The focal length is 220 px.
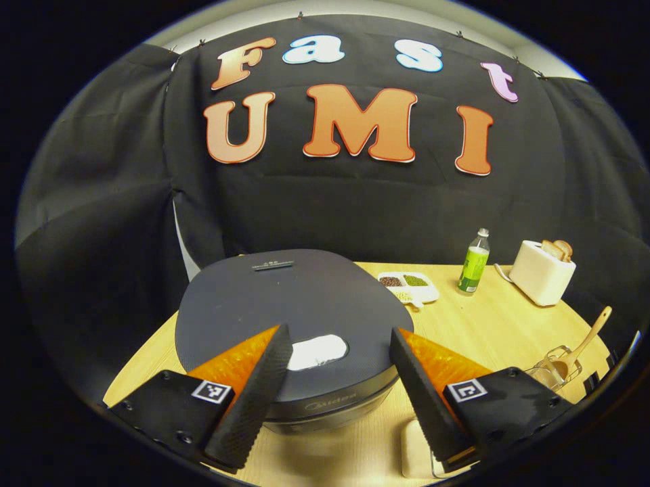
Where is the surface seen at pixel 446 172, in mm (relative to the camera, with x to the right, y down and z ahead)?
(406, -275, 612)

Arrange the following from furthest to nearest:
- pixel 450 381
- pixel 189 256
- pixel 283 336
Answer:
pixel 189 256, pixel 283 336, pixel 450 381

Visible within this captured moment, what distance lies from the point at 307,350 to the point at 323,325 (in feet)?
0.102

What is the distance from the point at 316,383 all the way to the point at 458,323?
0.421 m

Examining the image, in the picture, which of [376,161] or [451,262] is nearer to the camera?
[376,161]

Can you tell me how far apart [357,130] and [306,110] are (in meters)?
0.193

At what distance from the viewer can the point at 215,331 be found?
14.7cm

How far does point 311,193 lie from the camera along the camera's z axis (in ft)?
2.348

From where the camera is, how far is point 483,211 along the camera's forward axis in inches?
24.95

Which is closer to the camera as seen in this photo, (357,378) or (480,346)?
(357,378)

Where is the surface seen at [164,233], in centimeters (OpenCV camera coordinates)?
(-72.2, -5.4, 77.6)

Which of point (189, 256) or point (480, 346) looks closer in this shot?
point (480, 346)

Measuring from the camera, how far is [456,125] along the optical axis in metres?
0.536

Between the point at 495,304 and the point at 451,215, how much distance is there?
1.255 ft

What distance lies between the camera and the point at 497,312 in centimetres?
39.0

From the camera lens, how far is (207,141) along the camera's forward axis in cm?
69.6

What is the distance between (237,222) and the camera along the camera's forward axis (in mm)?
822

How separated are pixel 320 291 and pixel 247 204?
0.669m

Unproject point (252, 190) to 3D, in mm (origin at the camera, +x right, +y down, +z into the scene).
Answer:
(-265, -220, 741)

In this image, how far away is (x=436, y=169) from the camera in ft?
2.015

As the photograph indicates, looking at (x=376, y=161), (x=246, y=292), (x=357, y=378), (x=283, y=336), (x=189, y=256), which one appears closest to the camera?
(x=357, y=378)

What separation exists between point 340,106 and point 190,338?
754mm

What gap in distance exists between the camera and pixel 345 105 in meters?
0.570
